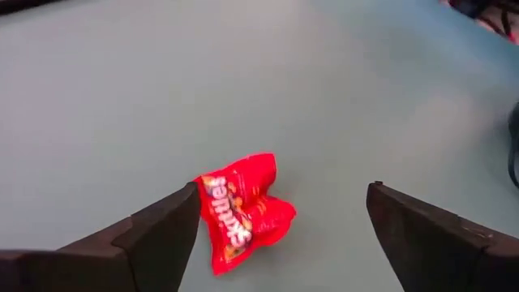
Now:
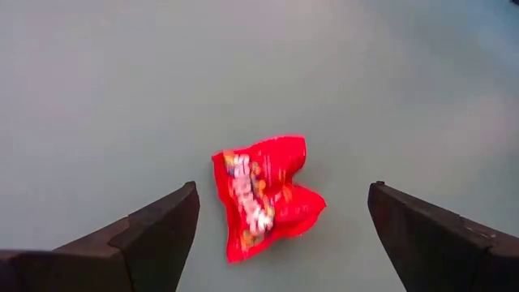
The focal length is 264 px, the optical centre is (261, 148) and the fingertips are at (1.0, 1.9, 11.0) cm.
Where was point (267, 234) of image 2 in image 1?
[247, 245]
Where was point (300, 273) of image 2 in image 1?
[278, 278]
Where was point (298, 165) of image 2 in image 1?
[270, 179]
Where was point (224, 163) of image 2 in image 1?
[203, 186]
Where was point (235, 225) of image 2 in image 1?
[218, 240]
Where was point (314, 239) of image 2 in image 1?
[288, 247]
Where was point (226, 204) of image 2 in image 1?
[208, 222]
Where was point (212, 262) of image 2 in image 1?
[200, 275]
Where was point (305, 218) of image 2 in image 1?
[279, 227]
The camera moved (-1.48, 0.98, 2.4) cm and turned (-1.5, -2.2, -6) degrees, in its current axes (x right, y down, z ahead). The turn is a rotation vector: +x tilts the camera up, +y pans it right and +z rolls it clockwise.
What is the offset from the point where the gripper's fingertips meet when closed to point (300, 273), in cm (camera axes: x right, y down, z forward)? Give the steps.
Match in image 1: (278, 278)
Lens distortion: small
Corrected for the turn = (278, 278) rotated by (1.5, 2.2, 6) degrees = (275, 271)
Parallax in x = 275 - 300 = -25 px
Pixels from centre = 275 - 261 = 14 px
Depth = (focal length * move right - pixels from centre * move ahead) / parallax = (264 * (-1.48) - 14 * 2.4) / (-25) = (-390.72 - 33.6) / (-25) = -424.32 / (-25) = 17.0 cm
Right of the camera = (x - centre x) * depth / focal length = (300 - 261) * 17.0 / 264 = 2.5 cm
Down from the camera = (y - centre y) * depth / focal length = (273 - 148) * 17.0 / 264 = 8.0 cm
Offset = (right, down, depth) - fingertips = (2.5, 8.0, 17.0) - (1.0, 1.9, 11.0) = (1.5, 6.1, 6.0) cm
Would the fingertips close on that exact spot? no
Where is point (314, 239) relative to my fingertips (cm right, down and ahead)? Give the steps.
Match in image 1: (288, 247)
Lens distortion: small
Corrected for the turn = (288, 247) rotated by (1.5, 2.2, 6) degrees = (288, 242)
Parallax in x = 288 - 314 = -26 px
Pixels from centre = 288 - 261 = 27 px
Depth = (focal length * move right - pixels from centre * move ahead) / parallax = (264 * (-1.48) - 27 * 2.4) / (-26) = (-390.72 - 64.8) / (-26) = -455.52 / (-26) = 17.5 cm
Right of the camera = (x - centre x) * depth / focal length = (314 - 261) * 17.5 / 264 = 3.5 cm
Down from the camera = (y - centre y) * depth / focal length = (239 - 148) * 17.5 / 264 = 6.0 cm
Offset = (right, down, depth) - fingertips = (3.5, 6.0, 17.5) - (1.0, 1.9, 11.0) = (2.5, 4.1, 6.5) cm
Would the fingertips close on that exact spot? no
